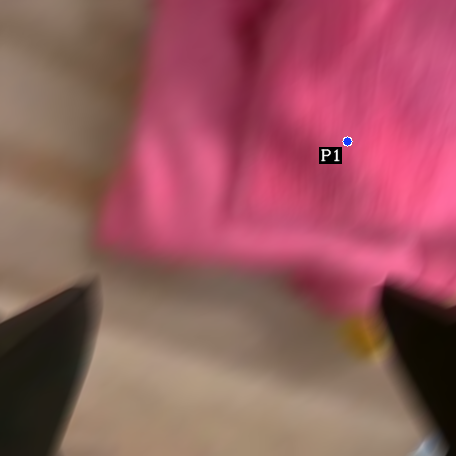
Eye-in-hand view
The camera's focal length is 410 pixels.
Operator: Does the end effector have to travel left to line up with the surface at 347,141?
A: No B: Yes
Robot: A
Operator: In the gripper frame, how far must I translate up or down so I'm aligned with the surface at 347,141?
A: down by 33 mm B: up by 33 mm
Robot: B
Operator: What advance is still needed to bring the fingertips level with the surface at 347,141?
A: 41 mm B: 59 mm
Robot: B
